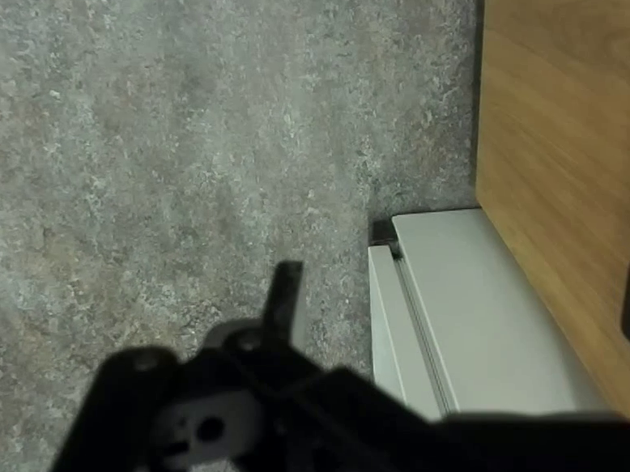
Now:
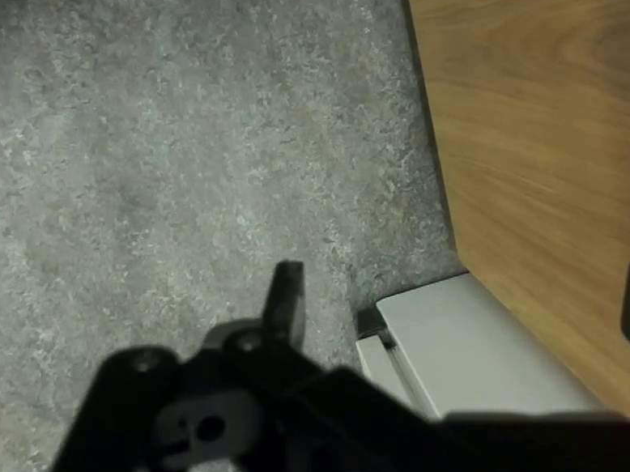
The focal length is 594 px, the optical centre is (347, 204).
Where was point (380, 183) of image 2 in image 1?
[420, 111]
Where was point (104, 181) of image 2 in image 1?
[171, 57]
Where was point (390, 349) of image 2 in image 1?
[397, 260]
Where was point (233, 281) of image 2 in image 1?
[270, 171]
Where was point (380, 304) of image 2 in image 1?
[396, 219]
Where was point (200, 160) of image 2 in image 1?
[262, 56]
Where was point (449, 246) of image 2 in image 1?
[469, 181]
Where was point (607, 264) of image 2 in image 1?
[601, 232]
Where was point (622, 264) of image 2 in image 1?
[614, 237]
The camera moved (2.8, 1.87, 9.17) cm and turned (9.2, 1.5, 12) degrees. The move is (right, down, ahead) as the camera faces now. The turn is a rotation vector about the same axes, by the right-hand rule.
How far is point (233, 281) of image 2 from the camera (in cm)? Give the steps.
Match in image 1: (270, 171)
Lens distortion: small
Corrected for the turn = (270, 171) rotated by (-9.2, -1.5, -12) degrees = (258, 285)
Shift in x = 258 - 233 = 25 px
Pixels from centre = 258 - 347 = -89 px
Depth = (focal length * move right - pixels from centre * move ahead) / shift = (594 * 2.8 - (-89) * 9.17) / 25 = (1663.2 - (-816.13)) / 25 = 2479.33 / 25 = 99.2 cm
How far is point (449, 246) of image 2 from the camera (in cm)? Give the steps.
Match in image 1: (469, 181)
Lens distortion: small
Corrected for the turn = (469, 181) rotated by (-9.2, -1.5, -12) degrees = (456, 253)
Shift in x = 456 - 449 = 7 px, too small to triangulate
Depth: about 102.6 cm
